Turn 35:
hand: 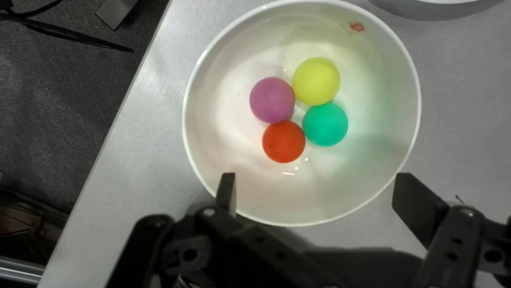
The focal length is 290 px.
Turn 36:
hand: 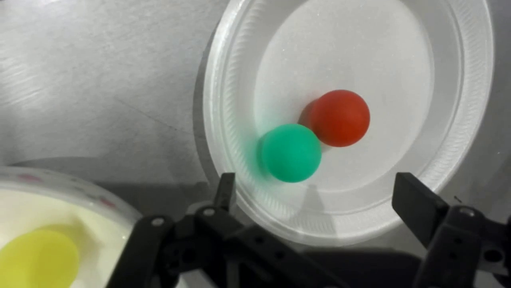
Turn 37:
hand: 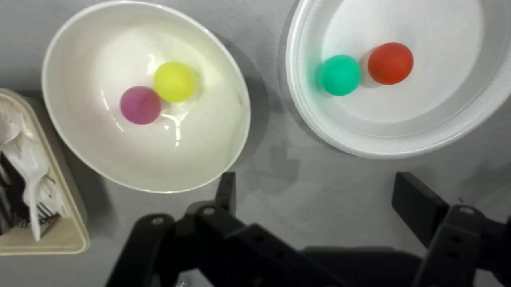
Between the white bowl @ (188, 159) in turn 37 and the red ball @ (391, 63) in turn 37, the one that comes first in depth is the red ball.
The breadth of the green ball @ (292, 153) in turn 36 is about 4.6 centimetres.
